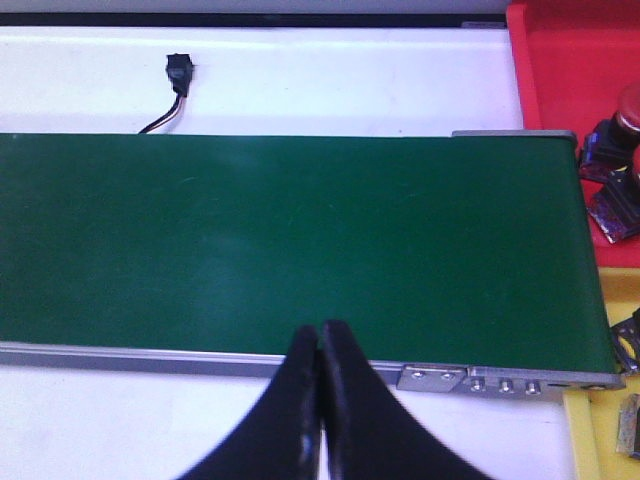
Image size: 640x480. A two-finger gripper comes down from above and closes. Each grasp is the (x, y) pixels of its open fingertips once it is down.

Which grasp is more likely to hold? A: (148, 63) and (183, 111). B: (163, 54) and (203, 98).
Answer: B

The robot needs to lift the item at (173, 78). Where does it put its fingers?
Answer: [[157, 78], [202, 76]]

